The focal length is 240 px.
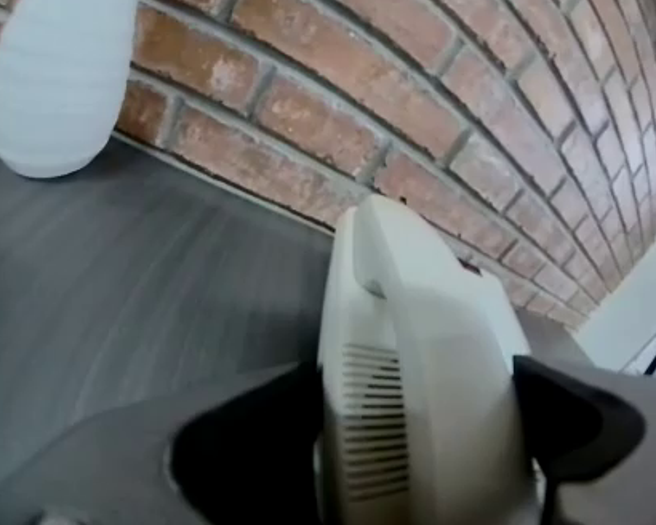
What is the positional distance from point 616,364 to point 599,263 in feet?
1.35

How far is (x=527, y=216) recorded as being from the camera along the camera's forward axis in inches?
9.87

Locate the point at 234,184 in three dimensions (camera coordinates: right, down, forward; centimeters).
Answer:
(-8.8, -6.9, 22.1)

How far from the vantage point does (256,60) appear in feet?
0.53

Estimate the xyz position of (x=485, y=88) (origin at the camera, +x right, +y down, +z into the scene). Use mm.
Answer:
(139, -169, 162)

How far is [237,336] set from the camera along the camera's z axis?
0.13 meters

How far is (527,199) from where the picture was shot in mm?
234

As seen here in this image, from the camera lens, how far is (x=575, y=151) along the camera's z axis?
0.19m

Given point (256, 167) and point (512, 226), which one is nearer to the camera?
point (256, 167)

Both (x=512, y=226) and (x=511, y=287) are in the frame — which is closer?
(x=512, y=226)

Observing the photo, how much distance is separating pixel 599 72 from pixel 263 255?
1.426 feet

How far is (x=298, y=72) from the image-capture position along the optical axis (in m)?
0.17

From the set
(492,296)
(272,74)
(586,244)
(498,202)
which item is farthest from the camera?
(586,244)

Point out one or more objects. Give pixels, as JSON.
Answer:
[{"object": "vase", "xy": [66, 29]}]

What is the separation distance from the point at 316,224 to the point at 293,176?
0.174ft

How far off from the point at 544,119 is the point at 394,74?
18.8 cm

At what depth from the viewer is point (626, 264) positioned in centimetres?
34.5

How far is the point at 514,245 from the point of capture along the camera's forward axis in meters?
0.28
